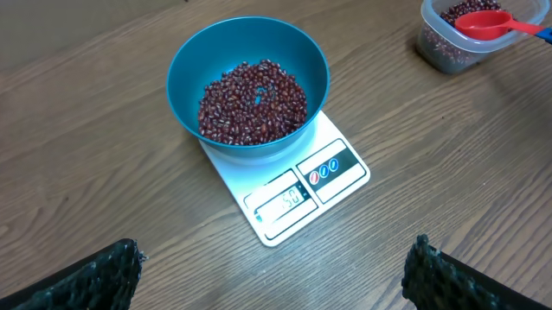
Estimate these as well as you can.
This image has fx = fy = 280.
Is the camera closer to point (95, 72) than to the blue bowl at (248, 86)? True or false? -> False.
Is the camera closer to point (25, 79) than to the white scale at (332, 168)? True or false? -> False.
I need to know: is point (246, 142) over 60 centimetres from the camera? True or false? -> False.
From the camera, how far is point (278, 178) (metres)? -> Maybe 0.329 metres.
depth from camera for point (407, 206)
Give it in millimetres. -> I'd estimate 334 millimetres.
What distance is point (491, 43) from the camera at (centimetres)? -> 34.2 centimetres, roughly.
